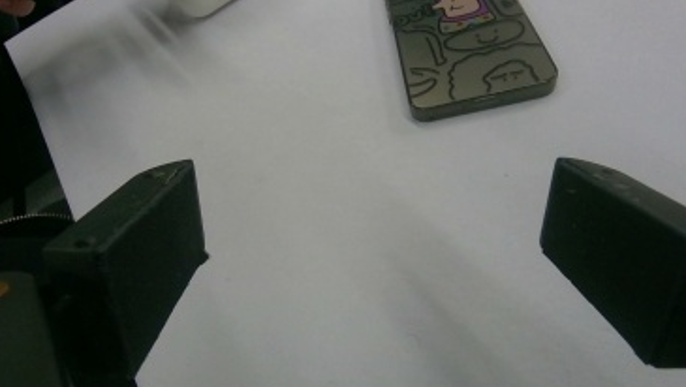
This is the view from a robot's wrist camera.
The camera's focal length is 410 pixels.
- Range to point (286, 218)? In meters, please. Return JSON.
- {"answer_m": 0.210}
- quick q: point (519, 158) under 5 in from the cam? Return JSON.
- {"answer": false}
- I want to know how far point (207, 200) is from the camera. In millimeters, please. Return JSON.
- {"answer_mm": 234}
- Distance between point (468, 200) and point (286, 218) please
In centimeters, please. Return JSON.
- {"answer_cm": 9.0}
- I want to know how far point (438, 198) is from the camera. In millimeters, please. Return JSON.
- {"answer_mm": 192}
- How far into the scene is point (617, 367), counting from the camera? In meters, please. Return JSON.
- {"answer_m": 0.134}
